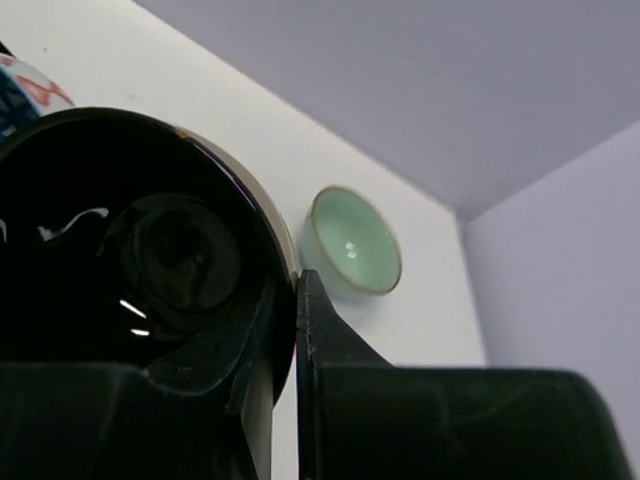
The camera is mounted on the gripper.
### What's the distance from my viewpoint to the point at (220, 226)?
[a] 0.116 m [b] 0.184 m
b

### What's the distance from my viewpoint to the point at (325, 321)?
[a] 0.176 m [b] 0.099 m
b

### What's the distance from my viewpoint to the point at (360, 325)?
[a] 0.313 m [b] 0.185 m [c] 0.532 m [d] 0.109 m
c

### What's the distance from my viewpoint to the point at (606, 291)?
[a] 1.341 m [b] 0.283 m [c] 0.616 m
c

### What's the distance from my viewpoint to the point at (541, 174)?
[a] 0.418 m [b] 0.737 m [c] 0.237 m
b

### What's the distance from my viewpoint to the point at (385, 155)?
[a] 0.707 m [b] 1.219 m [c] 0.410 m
a

